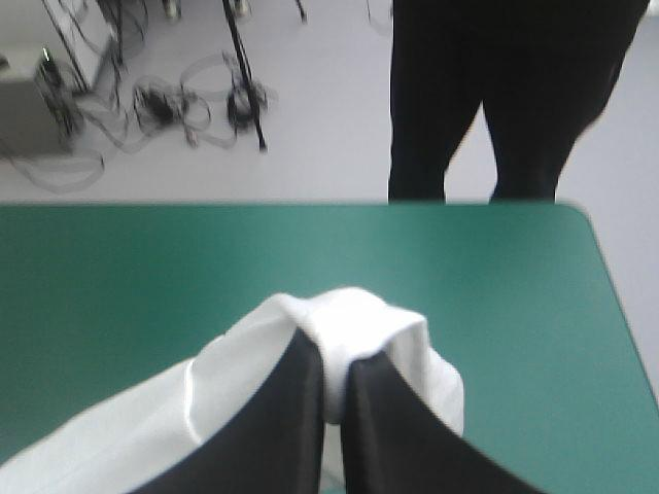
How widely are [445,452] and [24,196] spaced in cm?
221.3

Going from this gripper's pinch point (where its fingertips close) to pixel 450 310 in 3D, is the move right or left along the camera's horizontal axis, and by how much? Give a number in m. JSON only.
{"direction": "right", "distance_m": 0.133}

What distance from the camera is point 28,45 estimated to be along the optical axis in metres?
1.96

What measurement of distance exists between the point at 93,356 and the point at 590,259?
0.57 m

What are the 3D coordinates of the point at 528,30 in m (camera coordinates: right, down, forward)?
(0.300, -0.291, 0.772)

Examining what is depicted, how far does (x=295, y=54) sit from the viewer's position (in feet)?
8.08

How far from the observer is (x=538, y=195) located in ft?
3.51

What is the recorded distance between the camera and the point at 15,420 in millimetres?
511

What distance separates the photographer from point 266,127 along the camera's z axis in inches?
84.23

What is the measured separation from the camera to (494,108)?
95.7cm

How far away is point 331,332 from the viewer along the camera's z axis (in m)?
0.11

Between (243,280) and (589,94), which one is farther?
(589,94)

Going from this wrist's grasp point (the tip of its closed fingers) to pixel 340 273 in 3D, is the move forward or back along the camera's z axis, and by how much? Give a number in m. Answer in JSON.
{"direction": "forward", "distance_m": 0.480}

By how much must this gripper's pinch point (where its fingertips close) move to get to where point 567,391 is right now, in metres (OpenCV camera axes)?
(0.231, 0.132, 0.378)

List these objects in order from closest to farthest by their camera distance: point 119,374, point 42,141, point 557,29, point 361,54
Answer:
point 119,374 → point 557,29 → point 42,141 → point 361,54

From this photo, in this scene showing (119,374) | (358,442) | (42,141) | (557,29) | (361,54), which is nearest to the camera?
(358,442)

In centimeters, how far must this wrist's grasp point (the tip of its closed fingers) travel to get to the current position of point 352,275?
47.9

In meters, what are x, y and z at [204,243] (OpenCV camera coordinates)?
(-0.157, 0.025, 0.641)

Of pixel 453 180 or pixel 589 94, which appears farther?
pixel 453 180

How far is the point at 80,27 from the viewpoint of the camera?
2.16m

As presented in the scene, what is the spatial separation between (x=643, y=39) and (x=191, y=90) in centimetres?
201.3

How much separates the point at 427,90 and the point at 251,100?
1.22 meters

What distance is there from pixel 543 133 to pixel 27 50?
1.88 metres

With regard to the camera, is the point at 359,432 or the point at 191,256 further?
the point at 191,256

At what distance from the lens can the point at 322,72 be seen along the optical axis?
236.4cm

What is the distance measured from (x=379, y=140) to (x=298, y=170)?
359 millimetres

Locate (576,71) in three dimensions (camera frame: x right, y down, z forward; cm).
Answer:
(38.8, -23.9, 80.6)
